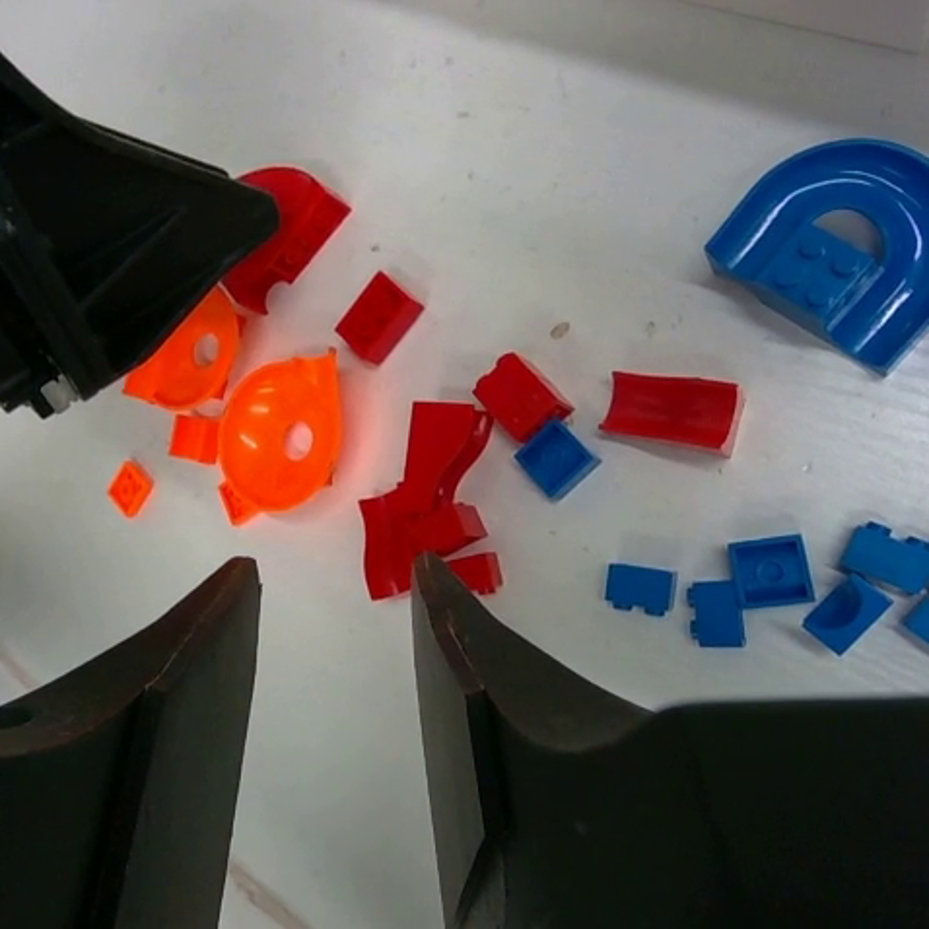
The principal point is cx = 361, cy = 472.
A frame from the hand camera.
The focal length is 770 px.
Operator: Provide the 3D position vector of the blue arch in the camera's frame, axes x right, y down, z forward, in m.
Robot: (0.113, -0.038, 0.169)
